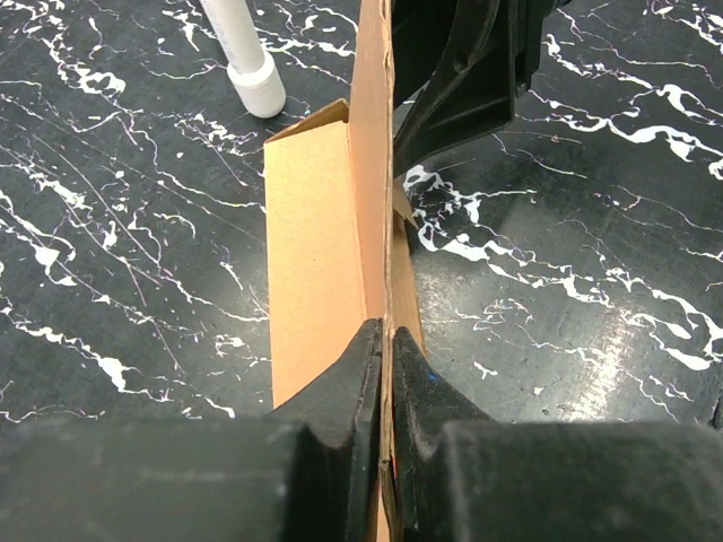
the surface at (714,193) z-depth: 32.7 centimeters.
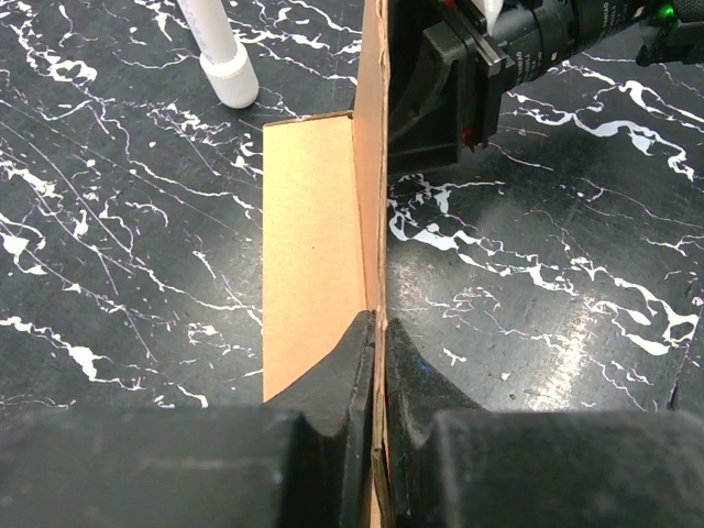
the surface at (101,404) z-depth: 31.6 centimeters.
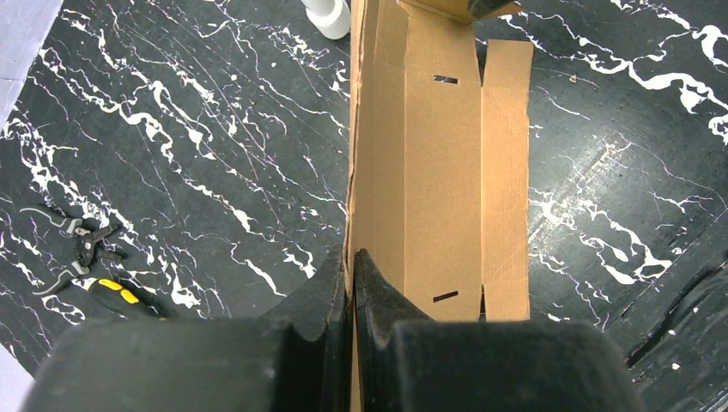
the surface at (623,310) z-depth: 32.6 centimeters.
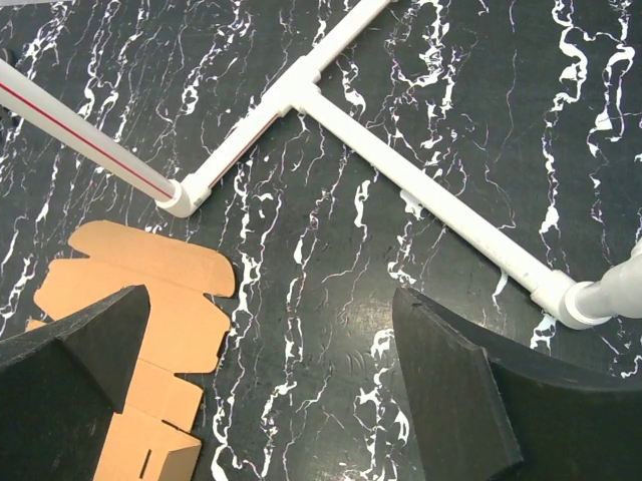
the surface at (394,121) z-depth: 48.2 centimeters.
